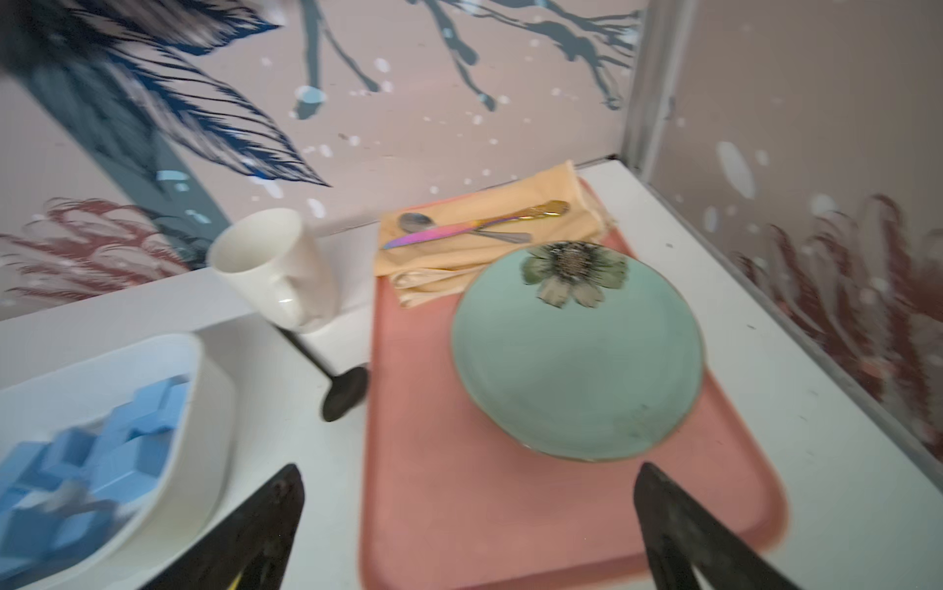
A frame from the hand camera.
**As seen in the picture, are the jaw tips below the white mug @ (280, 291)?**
Yes.

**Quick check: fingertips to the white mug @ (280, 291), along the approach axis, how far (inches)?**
I'd say 6.7 in.

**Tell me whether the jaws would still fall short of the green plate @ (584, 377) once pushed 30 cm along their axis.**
no

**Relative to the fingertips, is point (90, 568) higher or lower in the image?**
Point (90, 568) is lower in the image.

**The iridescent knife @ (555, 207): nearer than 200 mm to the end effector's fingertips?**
no

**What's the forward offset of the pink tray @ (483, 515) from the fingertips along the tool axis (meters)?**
Close to 0.075 m.

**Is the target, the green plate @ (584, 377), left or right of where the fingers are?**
I'd say right.

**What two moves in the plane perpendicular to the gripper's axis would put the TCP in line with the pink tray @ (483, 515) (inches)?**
Aligning the claw with the pink tray @ (483, 515) in the end effector's frame takes 0.3 in right and 5.5 in down.

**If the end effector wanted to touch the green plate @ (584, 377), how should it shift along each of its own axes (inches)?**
Move the gripper 3.6 in right, 3.5 in down and 5.8 in forward.

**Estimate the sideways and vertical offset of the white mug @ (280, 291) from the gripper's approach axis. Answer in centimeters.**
Aligning the claw with the white mug @ (280, 291) in gripper coordinates takes 15.1 cm left and 2.9 cm down.

